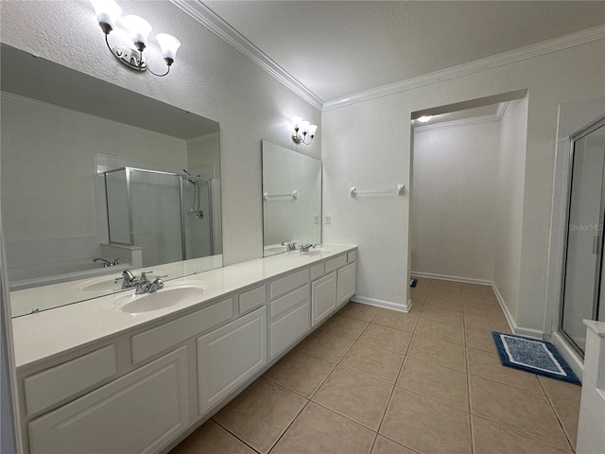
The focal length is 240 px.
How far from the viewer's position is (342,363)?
1.92m

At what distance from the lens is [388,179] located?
278 cm

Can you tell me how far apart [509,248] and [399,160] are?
164 centimetres

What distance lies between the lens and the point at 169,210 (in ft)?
5.41

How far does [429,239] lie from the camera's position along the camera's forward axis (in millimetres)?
4219

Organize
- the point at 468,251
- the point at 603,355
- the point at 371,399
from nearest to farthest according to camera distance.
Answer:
the point at 603,355, the point at 371,399, the point at 468,251

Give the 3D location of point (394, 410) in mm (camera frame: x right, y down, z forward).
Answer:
(569, 1129, 1476)

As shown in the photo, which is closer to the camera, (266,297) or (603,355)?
(603,355)

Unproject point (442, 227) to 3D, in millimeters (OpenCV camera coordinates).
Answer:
(2399, 8, 4086)

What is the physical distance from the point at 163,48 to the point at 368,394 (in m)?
2.53

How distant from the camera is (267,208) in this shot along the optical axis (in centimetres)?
238

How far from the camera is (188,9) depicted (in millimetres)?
1632

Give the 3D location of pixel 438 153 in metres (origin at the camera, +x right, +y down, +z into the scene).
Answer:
(2.30, -1.24, 4.06)

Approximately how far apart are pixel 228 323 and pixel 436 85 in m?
2.95

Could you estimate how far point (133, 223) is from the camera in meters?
1.46

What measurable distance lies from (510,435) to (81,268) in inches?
96.7

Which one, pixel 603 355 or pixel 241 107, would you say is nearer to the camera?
pixel 603 355

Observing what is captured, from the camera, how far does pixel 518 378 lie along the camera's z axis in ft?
5.66

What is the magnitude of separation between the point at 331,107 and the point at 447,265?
3.19 m

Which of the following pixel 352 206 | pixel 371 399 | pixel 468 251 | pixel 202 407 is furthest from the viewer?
pixel 468 251

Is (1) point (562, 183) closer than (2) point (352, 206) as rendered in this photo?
Yes

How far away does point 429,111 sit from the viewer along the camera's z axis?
2605mm

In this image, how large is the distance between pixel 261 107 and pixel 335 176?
4.24 ft
